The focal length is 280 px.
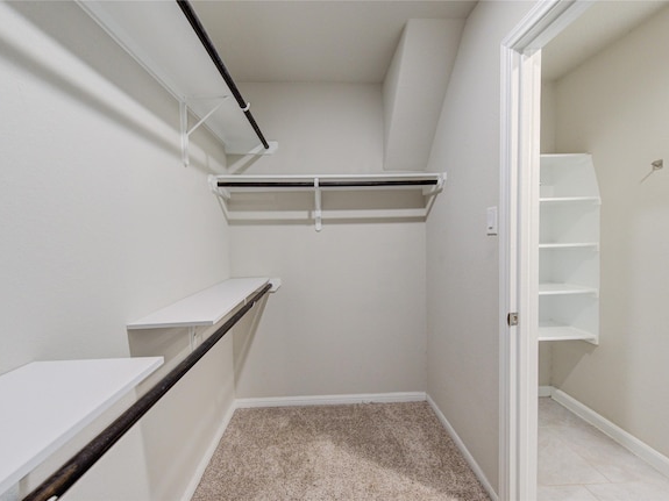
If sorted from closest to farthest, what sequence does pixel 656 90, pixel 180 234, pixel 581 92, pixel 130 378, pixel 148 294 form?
1. pixel 130 378
2. pixel 148 294
3. pixel 180 234
4. pixel 656 90
5. pixel 581 92

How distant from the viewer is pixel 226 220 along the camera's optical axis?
201 cm

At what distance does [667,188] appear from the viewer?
1.56 m

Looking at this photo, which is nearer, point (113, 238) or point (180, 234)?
point (113, 238)

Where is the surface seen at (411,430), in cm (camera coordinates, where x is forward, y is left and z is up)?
(185, -50, -119)

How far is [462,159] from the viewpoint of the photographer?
1584 mm

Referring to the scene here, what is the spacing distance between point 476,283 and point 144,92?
1.73 metres

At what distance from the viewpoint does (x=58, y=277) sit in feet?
2.28

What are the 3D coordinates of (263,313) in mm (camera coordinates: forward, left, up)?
(2130, 561, -489)

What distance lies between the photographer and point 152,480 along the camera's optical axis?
3.41 ft

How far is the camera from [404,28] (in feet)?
5.20

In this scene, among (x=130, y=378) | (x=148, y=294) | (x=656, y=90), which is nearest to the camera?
(x=130, y=378)

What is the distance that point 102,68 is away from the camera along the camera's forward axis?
0.86 metres

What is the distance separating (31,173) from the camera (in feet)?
2.08

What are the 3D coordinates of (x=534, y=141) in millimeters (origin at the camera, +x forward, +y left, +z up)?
(1181, -827, 455)

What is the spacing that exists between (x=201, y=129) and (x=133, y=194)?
32.7 inches

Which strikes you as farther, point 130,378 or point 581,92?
point 581,92

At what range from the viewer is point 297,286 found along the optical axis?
214 centimetres

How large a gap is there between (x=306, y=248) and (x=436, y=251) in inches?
37.4

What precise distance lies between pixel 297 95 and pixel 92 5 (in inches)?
56.3

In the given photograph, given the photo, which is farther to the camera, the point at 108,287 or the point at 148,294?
the point at 148,294

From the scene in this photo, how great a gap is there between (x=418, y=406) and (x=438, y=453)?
48cm

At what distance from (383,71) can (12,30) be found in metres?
1.90
